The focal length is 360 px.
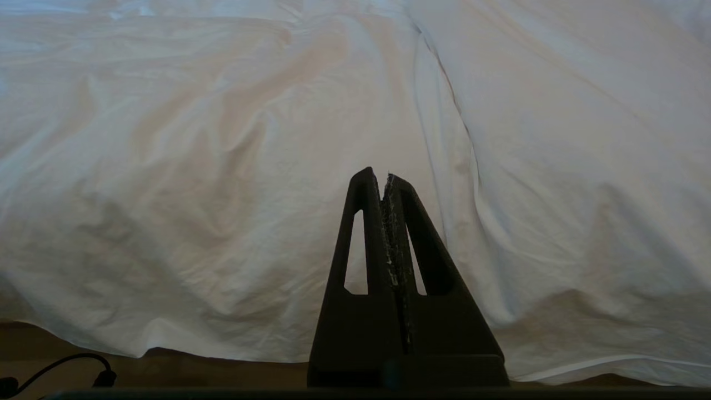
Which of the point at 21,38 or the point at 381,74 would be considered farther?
the point at 21,38

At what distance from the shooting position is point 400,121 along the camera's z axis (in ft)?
1.238

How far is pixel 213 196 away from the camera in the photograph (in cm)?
35.9

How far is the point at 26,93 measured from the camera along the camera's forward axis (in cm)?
38.6

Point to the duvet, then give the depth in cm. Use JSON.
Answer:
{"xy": [223, 166], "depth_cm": 36.0}

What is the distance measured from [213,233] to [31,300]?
19.3cm

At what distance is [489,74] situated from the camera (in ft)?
1.232

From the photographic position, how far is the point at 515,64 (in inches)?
15.05

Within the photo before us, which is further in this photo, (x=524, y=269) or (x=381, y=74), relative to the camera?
(x=381, y=74)

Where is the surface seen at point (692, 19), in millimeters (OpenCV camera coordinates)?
(520, -283, 556)

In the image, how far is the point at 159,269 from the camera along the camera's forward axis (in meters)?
0.366

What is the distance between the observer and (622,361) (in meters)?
0.396

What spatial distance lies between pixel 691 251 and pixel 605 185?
3.42 inches

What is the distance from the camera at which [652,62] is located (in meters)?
0.385

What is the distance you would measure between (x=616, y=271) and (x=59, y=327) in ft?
1.874

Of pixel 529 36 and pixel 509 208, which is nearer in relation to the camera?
pixel 509 208

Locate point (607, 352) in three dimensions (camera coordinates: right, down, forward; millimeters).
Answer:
(273, 164, 390)

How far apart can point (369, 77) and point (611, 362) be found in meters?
0.427

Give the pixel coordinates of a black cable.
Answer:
(90,355)
